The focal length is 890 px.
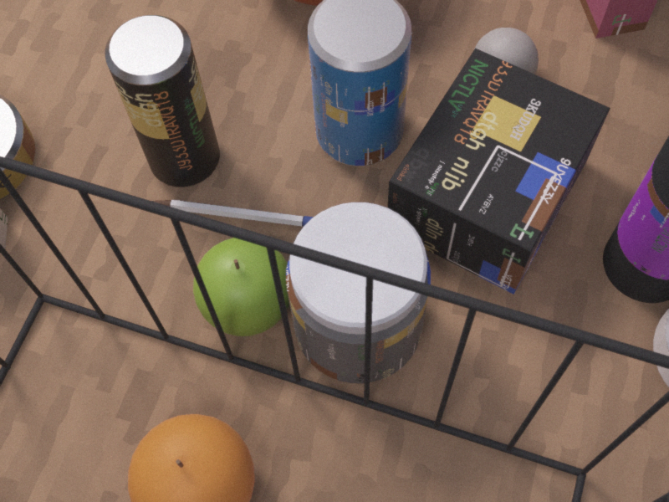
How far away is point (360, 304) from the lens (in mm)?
500

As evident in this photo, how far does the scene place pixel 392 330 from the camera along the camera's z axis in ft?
1.678

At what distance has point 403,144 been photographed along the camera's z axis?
0.665 m

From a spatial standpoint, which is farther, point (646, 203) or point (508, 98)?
point (508, 98)

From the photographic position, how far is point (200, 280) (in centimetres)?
47.0

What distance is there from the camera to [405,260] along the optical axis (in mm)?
511

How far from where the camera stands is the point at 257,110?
681 millimetres

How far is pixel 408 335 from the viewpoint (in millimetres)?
533

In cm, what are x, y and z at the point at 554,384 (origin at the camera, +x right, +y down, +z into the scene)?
(10.6, 6.4, 43.0)

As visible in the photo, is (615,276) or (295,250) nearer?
(295,250)

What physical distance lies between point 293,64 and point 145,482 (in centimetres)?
34.9

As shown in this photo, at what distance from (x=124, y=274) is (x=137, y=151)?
101mm

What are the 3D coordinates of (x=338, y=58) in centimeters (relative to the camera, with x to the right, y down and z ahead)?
(0.2, -11.9, 55.0)

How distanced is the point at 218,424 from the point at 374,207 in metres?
0.157

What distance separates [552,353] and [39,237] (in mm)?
368

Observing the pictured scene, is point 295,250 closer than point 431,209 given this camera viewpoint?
Yes

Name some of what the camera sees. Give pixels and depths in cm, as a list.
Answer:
- can (164,98): 55.1 cm
- box (495,167): 57.4 cm
- jar (342,294): 50.3 cm
- pencil (237,212): 63.5 cm

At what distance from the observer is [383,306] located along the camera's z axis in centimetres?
49.9
